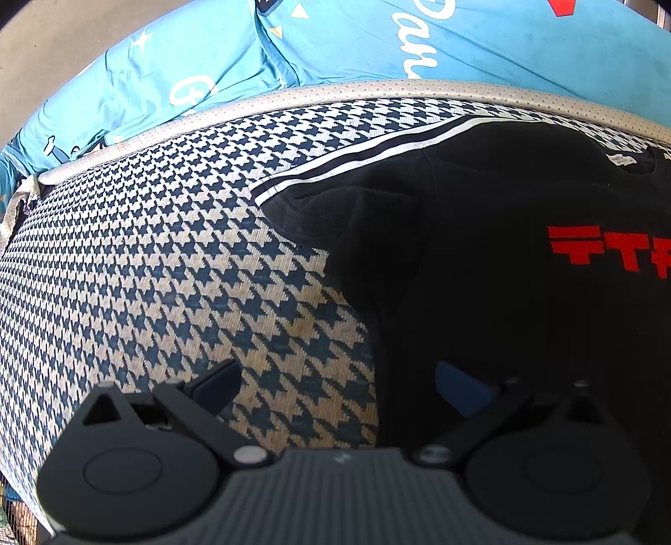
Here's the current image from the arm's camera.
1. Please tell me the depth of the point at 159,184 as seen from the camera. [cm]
27.8 cm
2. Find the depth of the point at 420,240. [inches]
6.9 in
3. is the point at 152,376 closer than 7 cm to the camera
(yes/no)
No
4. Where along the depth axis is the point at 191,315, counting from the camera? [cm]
19.5 cm
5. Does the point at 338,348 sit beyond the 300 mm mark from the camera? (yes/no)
No
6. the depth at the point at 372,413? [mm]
147 mm
